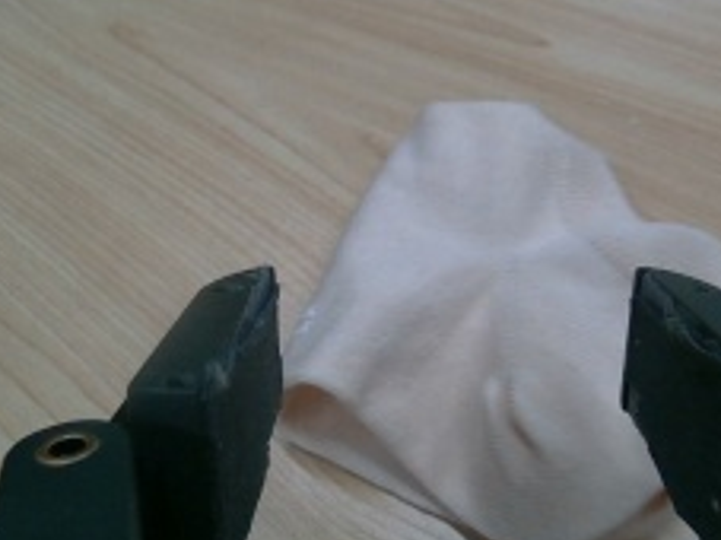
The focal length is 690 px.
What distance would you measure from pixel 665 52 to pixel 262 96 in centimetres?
11.9

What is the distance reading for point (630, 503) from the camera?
0.111 metres

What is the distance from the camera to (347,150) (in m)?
0.195

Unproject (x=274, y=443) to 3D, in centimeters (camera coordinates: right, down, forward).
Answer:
(-1.8, 3.7, 14.8)

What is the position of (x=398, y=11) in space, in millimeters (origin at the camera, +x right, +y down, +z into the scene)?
(13, -85, 227)

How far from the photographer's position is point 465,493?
4.92 inches

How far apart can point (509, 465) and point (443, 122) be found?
8.1 centimetres

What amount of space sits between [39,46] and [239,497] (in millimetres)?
230

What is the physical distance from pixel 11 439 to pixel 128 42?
0.144 meters

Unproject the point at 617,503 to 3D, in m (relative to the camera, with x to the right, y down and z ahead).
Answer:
(0.043, 0.039, 0.111)

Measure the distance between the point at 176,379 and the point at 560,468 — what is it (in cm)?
7.2

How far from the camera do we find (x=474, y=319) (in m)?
0.133

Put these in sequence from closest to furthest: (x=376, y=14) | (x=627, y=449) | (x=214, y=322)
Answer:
(x=214, y=322) < (x=627, y=449) < (x=376, y=14)

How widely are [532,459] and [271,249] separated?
0.296ft

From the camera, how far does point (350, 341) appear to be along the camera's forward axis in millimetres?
127

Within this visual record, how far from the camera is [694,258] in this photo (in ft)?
0.419

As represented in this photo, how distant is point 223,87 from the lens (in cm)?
22.1

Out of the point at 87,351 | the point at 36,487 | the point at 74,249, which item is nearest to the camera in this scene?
the point at 36,487

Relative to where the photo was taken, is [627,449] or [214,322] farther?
[627,449]

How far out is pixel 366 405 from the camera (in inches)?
4.95

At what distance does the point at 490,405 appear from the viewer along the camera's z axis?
123 mm

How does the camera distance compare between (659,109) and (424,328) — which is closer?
(424,328)

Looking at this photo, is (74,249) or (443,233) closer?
(443,233)
